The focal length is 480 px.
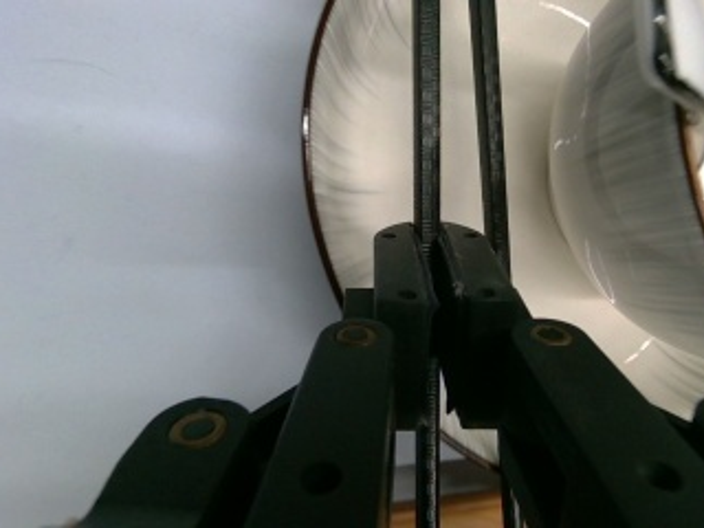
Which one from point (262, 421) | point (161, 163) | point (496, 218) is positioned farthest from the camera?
point (161, 163)

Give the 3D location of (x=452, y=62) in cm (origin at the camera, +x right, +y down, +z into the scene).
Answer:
(3.1, -6.3, 14.6)

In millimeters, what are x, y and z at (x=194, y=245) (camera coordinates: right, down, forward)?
(-40, -5, 128)

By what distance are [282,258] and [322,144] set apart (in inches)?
1.40

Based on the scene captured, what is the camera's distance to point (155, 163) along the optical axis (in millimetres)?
127

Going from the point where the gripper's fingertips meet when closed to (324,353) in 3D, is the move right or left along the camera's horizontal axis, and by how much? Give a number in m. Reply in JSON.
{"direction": "left", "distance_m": 0.024}

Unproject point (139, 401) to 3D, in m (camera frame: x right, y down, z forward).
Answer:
(-0.052, 0.034, 0.121)

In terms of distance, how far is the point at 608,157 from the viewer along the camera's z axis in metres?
0.099

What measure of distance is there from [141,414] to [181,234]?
4.6 centimetres

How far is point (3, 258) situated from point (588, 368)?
0.125 m

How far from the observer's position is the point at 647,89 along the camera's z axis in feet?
0.283

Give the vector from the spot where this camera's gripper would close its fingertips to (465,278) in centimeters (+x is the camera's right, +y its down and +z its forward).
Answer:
(0.0, 0.0, -2.8)

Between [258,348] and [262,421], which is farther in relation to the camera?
[258,348]

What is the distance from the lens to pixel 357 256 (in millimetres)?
129

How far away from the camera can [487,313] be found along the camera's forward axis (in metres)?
0.076

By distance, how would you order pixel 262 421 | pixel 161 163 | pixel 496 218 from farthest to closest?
pixel 161 163
pixel 496 218
pixel 262 421

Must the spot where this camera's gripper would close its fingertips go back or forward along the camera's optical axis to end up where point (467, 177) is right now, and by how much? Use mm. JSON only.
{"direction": "forward", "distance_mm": 36}

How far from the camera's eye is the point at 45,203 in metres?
0.119

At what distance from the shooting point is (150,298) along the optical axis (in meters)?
0.124

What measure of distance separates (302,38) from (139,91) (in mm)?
47

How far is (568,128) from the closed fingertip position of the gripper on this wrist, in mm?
49

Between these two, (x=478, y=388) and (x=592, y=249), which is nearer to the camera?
(x=478, y=388)

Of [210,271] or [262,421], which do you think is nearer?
[262,421]

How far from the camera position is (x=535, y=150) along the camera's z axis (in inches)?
6.11

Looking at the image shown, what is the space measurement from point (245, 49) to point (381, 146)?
4.6 cm

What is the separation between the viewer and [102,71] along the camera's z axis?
0.124 metres

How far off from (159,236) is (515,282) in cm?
10.5
